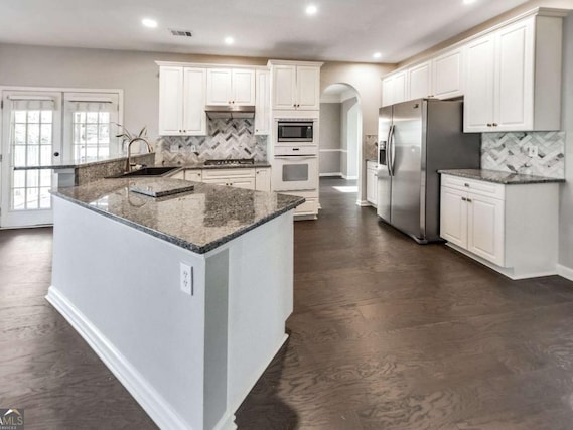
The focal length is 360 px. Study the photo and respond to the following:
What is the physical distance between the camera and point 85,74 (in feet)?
17.7

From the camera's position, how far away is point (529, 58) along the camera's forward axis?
331 centimetres

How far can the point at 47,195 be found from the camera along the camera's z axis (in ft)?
18.0

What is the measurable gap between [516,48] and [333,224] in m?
3.08

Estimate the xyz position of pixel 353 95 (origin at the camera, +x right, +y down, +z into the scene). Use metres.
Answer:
(2.08, -3.70, 11.22)

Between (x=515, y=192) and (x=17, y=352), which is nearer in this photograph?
(x=17, y=352)

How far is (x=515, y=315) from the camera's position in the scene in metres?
2.63

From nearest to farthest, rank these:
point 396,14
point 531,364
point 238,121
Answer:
point 531,364 → point 396,14 → point 238,121

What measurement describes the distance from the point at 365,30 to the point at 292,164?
6.85ft

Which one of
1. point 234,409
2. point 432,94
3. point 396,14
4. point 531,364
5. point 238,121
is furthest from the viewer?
point 238,121

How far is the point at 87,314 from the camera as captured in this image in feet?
7.50

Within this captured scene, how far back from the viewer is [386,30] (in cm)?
469

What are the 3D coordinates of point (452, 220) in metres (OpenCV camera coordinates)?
(1.89, 0.06, 4.16)

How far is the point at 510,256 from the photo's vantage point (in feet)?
11.1

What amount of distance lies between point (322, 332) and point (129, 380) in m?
1.18

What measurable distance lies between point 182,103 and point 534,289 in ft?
16.2

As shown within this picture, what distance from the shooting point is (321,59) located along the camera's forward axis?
6254 millimetres

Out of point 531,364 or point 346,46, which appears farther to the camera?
point 346,46

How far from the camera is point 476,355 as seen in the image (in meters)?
2.12

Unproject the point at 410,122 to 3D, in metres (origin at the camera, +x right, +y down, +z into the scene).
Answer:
(1.56, -1.17, 4.59)

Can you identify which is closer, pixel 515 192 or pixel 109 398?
pixel 109 398

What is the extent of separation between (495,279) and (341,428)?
249 cm

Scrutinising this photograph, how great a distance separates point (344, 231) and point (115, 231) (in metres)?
3.67
